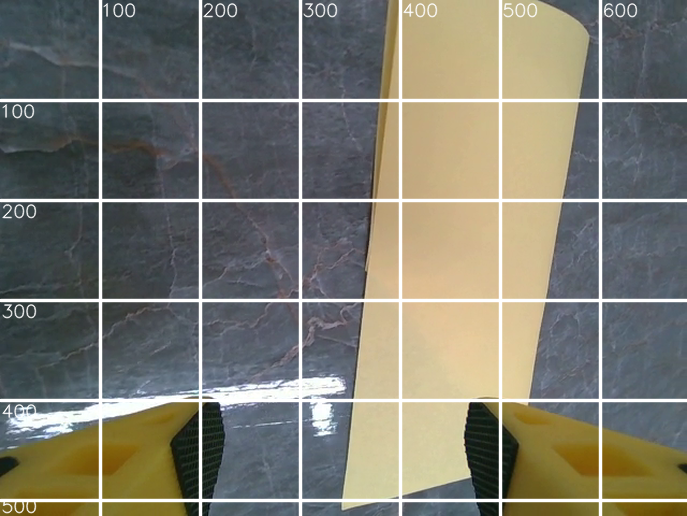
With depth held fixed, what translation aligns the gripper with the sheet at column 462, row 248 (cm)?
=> 4.6 centimeters to the right, 0.4 centimeters up
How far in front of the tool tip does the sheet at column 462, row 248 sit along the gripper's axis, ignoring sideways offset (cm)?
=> about 8.3 centimeters
